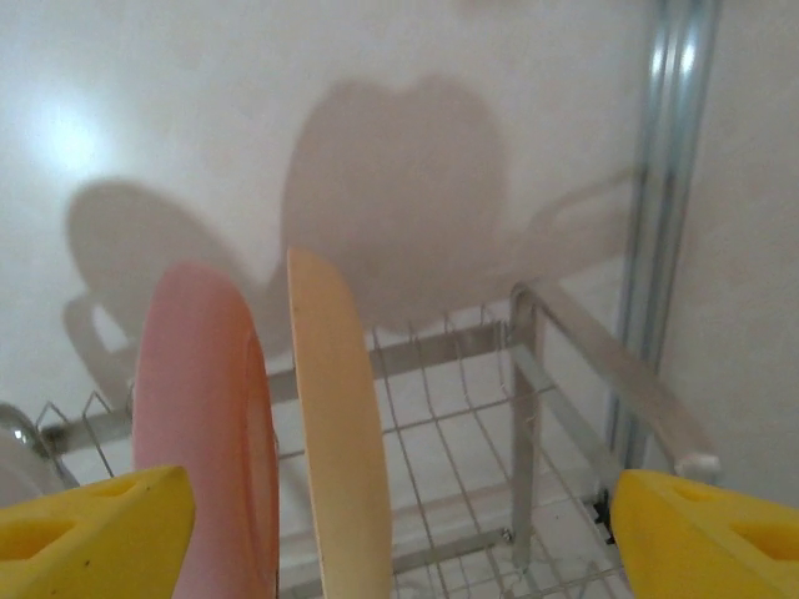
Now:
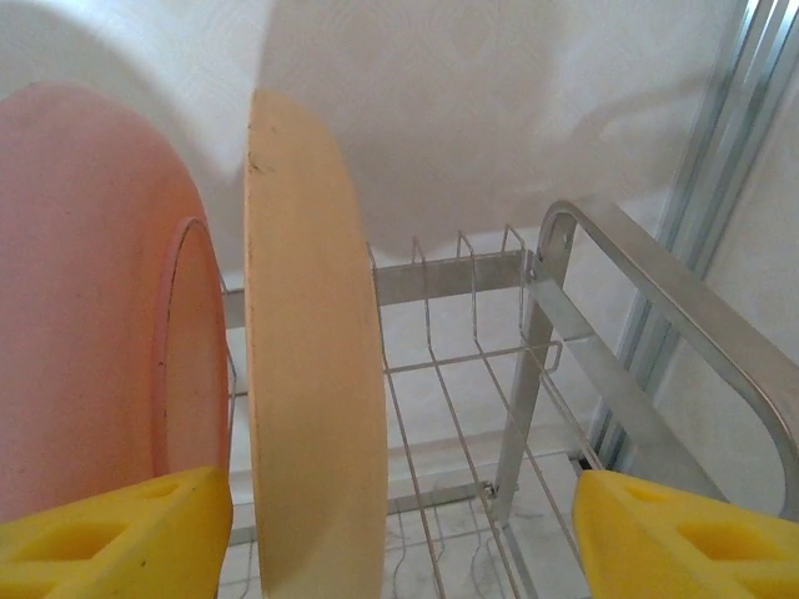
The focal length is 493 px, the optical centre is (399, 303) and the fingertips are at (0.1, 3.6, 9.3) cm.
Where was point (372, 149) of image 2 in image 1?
[371, 254]
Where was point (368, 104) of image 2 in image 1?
[366, 222]
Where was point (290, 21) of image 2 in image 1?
[303, 173]
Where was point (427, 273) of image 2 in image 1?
[421, 348]
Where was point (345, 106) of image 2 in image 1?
[348, 226]
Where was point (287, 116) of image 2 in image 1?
[311, 269]
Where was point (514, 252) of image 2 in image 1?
[490, 325]
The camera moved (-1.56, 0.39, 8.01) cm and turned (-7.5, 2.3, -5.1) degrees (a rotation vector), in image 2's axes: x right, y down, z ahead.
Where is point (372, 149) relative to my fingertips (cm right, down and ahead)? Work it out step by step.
Match in image 1: (371, 254)
Lens distortion: small
With the camera's turn undone = (371, 254) rotated by (7.5, -2.3, 5.1) degrees = (358, 184)
Shift in y = 184 - 149 = 35 px
Pixels from centre = 184 - 303 = -119 px
Depth = (focal length * move down - pixels from centre * move ahead) / shift = (493 * 0.39 - (-119) * 8.01) / 35 = (192.27 - (-953.19)) / 35 = 1145.46 / 35 = 32.7 cm
Right of the camera = (x - centre x) * depth / focal length = (372 - 399) * 32.7 / 493 = -1.8 cm
Down from the camera = (y - centre y) * depth / focal length = (149 - 303) * 32.7 / 493 = -10.2 cm
From the fingertips = (right, down, depth) - fingertips = (-1.8, -10.2, 32.7) - (0.1, 3.6, 9.3) = (-1.9, -13.8, 23.4) cm
Between the fingers? no
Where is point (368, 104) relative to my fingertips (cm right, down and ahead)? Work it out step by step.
Match in image 1: (366, 222)
Lens distortion: small
With the camera's turn undone = (366, 222) rotated by (7.5, -2.3, 5.1) degrees = (355, 150)
Shift in y = 150 - 104 = 46 px
Pixels from centre = 150 - 303 = -153 px
Depth = (focal length * move down - pixels from centre * move ahead) / shift = (493 * 0.39 - (-153) * 8.01) / 46 = (192.27 - (-1225.53)) / 46 = 1417.8 / 46 = 30.8 cm
Right of the camera = (x - centre x) * depth / focal length = (368 - 399) * 30.8 / 493 = -1.9 cm
Down from the camera = (y - centre y) * depth / focal length = (104 - 303) * 30.8 / 493 = -12.4 cm
From the fingertips = (right, down, depth) - fingertips = (-1.9, -12.4, 30.8) - (0.1, 3.6, 9.3) = (-2.0, -16.0, 21.5) cm
Between the fingers? no
